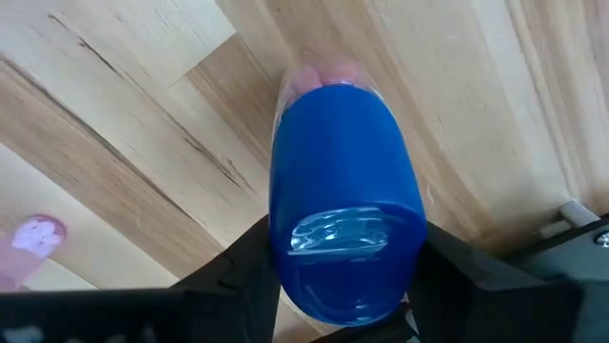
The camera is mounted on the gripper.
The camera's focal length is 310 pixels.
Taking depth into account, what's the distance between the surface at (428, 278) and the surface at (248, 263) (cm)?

4.4 centimetres

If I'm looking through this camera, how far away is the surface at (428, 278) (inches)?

3.0 inches

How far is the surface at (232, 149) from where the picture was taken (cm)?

16.8 centimetres

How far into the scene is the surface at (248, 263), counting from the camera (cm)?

6.9 centimetres

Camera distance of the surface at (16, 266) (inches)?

8.0 inches

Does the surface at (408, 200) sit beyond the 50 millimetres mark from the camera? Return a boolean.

true

